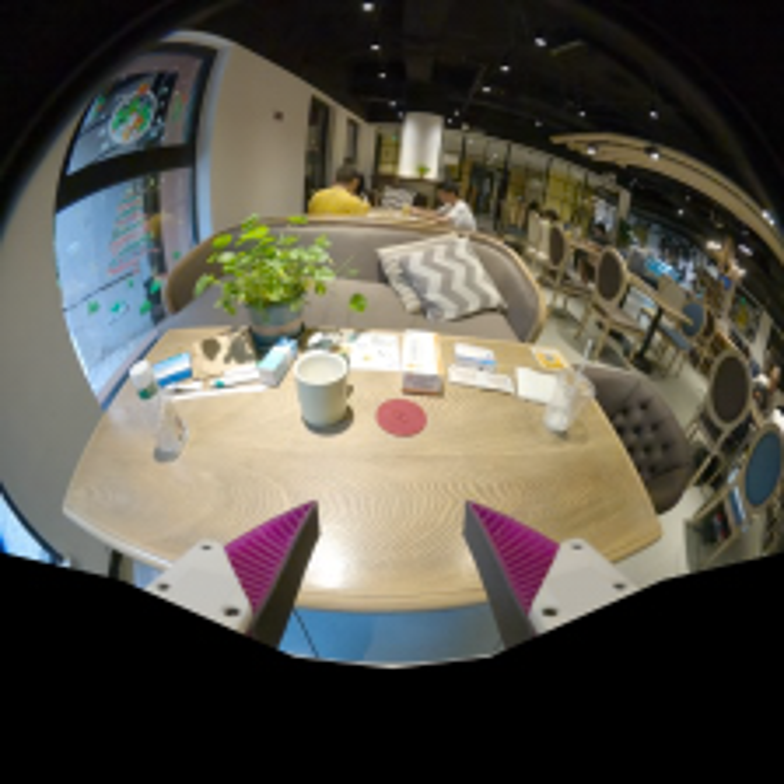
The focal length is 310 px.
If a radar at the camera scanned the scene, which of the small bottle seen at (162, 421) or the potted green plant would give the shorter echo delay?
the small bottle
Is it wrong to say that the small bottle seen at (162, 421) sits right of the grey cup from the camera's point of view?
yes
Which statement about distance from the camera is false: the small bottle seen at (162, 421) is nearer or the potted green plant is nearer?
the potted green plant is nearer
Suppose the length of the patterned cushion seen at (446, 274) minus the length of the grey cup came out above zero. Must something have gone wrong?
no
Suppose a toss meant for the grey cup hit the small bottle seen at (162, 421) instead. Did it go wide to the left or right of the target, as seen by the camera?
left
